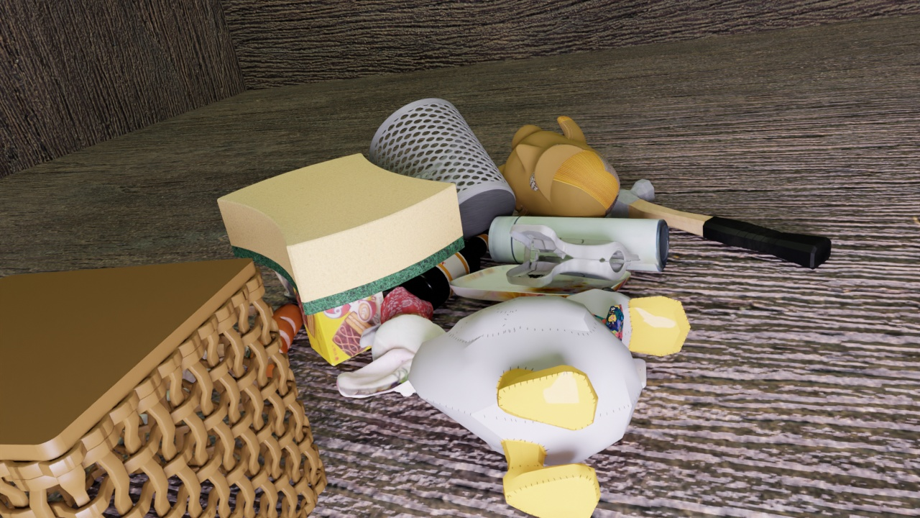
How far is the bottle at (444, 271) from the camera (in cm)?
87.9
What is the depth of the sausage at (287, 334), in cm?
77.9
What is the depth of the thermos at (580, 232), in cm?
86.8
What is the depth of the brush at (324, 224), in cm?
75.3
